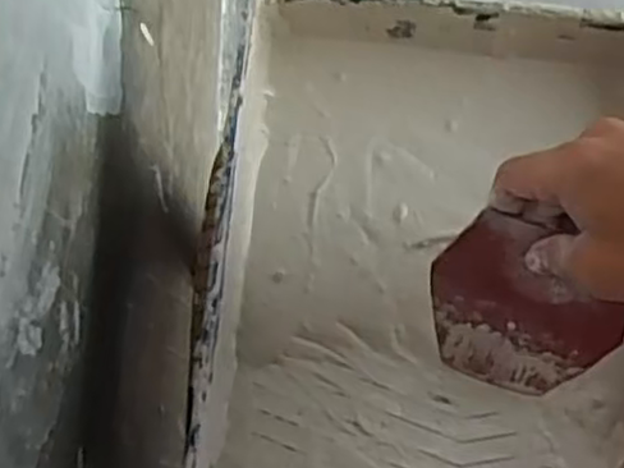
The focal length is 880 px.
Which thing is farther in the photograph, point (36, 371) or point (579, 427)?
point (579, 427)

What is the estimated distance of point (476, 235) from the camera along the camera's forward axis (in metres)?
0.431

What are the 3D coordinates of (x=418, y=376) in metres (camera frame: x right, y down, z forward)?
(0.058, 0.078, 0.479)

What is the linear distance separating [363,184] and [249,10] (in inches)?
4.43

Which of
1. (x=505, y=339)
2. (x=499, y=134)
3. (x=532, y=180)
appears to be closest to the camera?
(x=532, y=180)

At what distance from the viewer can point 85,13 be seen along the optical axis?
0.458 meters

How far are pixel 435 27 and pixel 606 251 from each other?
0.667 feet

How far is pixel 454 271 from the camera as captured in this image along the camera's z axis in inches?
17.48

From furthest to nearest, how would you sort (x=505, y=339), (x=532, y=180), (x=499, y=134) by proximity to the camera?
(x=499, y=134)
(x=505, y=339)
(x=532, y=180)

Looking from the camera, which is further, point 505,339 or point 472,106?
point 472,106

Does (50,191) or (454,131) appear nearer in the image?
(50,191)

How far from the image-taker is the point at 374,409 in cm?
47.3

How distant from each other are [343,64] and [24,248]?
0.220 meters

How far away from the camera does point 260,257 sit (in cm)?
48.2

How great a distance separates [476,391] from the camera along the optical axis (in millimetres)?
475

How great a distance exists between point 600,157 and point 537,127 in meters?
0.143

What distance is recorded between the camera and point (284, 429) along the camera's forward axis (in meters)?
0.466

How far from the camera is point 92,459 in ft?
1.664

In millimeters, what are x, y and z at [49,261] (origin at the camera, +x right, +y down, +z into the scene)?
(-123, 13, 417)

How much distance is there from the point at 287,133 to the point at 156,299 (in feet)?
0.710

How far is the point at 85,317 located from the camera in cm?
47.8

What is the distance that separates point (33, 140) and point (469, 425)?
0.264 m

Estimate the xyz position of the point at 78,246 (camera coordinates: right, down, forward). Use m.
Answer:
(-0.120, 0.006, 0.460)
